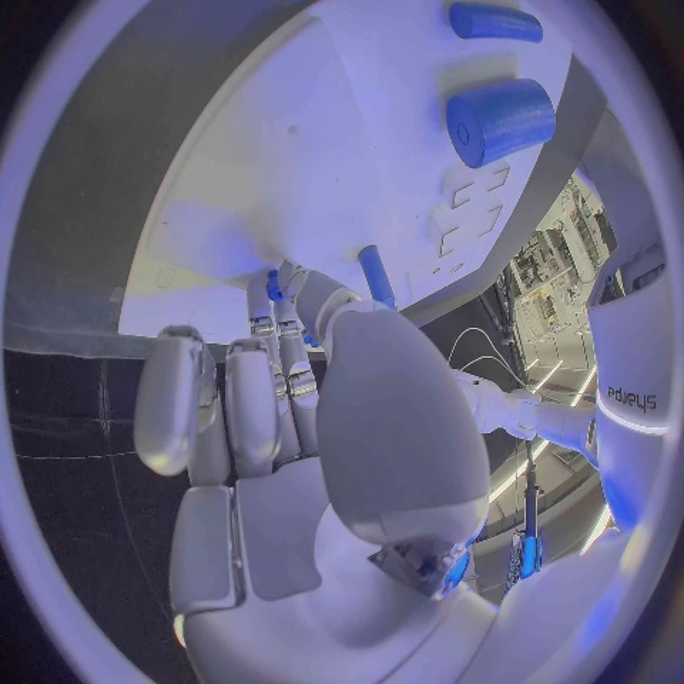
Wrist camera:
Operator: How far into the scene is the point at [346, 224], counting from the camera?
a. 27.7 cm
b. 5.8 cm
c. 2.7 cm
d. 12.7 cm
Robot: d
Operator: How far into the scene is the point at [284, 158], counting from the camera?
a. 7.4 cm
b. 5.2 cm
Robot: a
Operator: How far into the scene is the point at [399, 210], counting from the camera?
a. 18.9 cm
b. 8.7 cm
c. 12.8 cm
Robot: c
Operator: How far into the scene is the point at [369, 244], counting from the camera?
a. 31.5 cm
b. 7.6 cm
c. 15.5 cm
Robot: c
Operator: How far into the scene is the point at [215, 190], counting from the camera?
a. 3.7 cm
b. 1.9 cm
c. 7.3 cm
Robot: c
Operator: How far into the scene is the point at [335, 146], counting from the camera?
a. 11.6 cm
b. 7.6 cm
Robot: b
